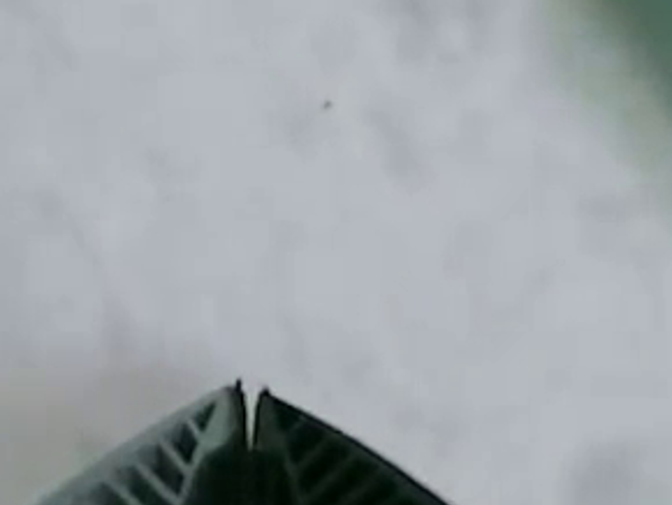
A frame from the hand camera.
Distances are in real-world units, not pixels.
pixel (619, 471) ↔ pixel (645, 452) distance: 0.5 cm.
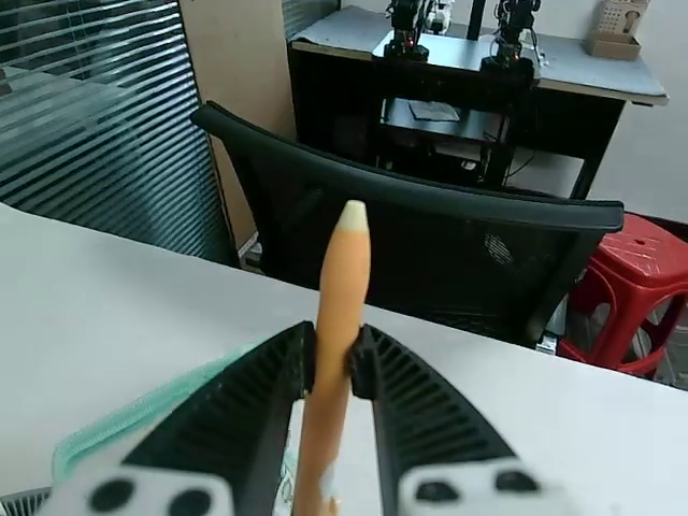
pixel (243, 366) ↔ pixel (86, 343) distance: 48.8 cm.
